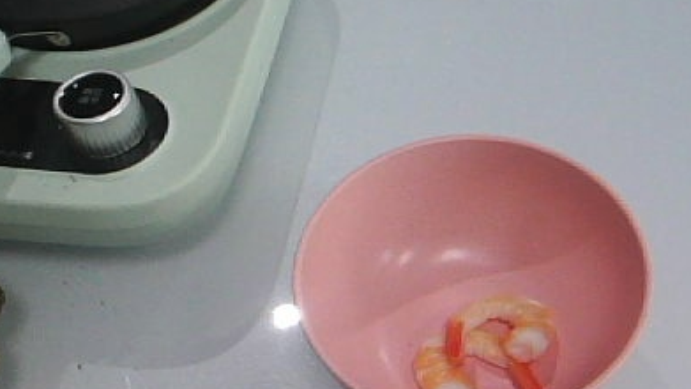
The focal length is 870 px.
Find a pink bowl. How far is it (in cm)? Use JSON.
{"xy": [446, 221], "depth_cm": 37.4}
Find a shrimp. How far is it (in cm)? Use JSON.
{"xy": [446, 384], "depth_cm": 35.1}
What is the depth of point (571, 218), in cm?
35.9
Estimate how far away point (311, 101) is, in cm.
46.3
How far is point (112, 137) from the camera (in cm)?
35.7
